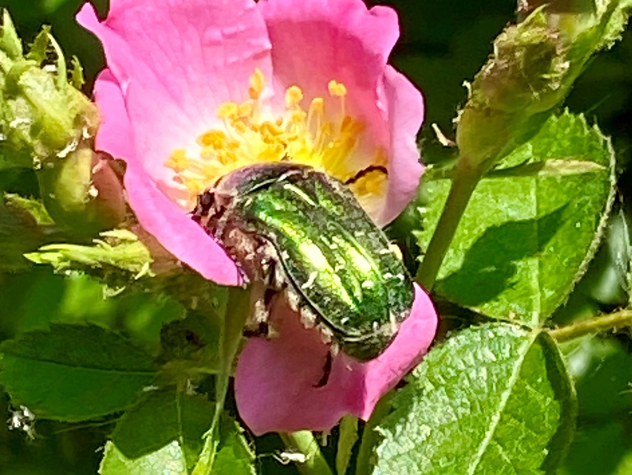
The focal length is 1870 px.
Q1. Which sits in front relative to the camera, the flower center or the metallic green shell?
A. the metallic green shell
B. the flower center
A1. A

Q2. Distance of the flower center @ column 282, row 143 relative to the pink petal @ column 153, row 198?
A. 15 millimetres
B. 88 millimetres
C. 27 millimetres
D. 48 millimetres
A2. C

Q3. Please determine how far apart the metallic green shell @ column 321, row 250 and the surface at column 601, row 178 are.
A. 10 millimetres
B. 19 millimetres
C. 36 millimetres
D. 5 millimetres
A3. C

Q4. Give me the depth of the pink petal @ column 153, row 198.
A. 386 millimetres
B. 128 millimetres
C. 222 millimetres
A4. B

